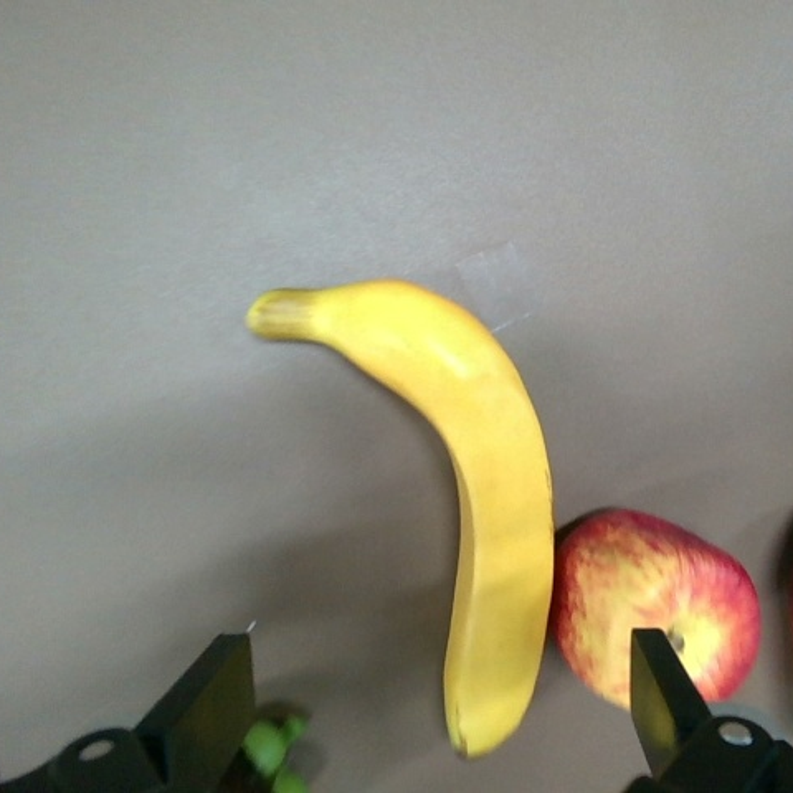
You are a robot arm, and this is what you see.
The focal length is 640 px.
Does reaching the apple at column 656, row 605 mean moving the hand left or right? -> Right.
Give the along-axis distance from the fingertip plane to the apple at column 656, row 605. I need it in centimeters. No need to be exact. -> 5 centimeters.
